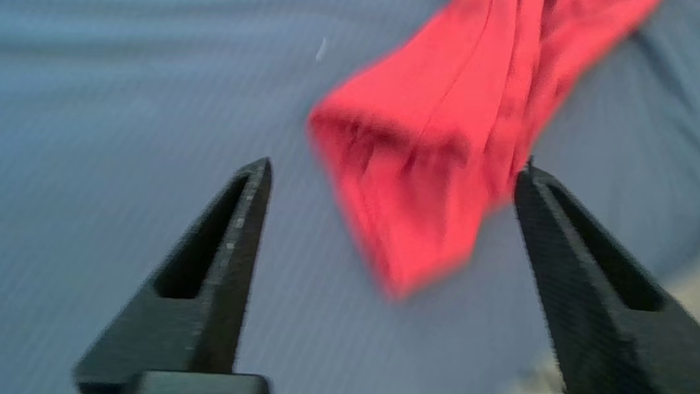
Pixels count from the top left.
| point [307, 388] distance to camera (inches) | 10.2 |
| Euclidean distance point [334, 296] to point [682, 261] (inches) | 10.5 |
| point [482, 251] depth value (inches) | 12.0 |
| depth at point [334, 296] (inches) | 11.0 |
